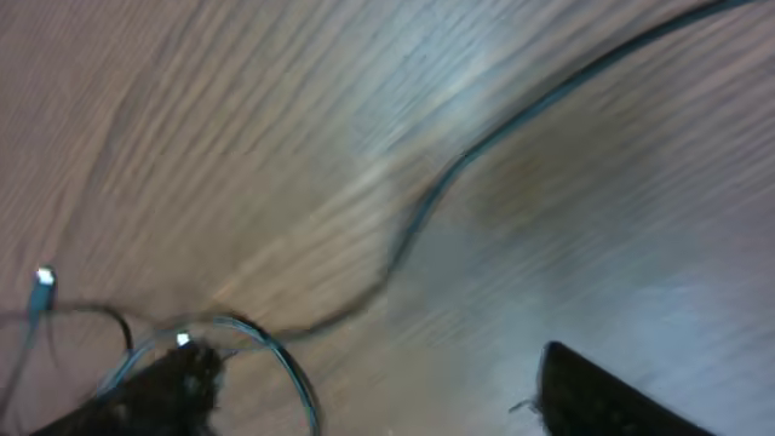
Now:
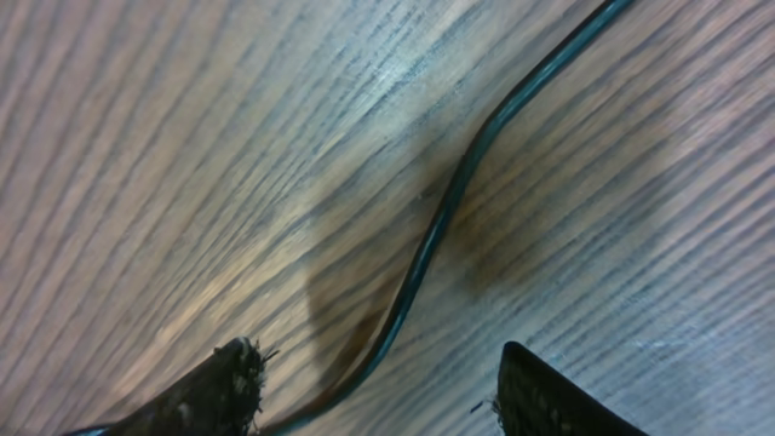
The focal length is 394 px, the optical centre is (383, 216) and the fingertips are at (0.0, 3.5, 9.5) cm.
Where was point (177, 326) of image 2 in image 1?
[257, 263]
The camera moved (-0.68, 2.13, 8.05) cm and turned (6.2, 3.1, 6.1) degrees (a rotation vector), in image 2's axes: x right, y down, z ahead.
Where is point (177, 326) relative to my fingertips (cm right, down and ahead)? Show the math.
Match in image 1: (257, 263)
Lens distortion: small
Without the rotation = (257, 263) rotated by (-6.2, -3.1, -6.1) degrees = (238, 323)
Shift in x = 238 - 177 = 61 px
Pixels from centre = 238 - 383 = -145 px
Depth = (focal length * move right - pixels from centre * move ahead) / shift = (394 * (-0.68) - (-145) * 8.05) / 61 = (-267.92 - (-1167.25)) / 61 = 899.33 / 61 = 14.7 cm
Right of the camera = (x - centre x) * depth / focal length = (177 - 383) * 14.7 / 394 = -7.7 cm
Down from the camera = (y - centre y) * depth / focal length = (326 - 216) * 14.7 / 394 = 4.1 cm
From the fingertips = (right, down, depth) - fingertips = (-7.7, 4.1, 14.7) - (0.0, 3.5, 9.5) = (-7.7, 0.6, 5.2) cm
Between the fingers? no
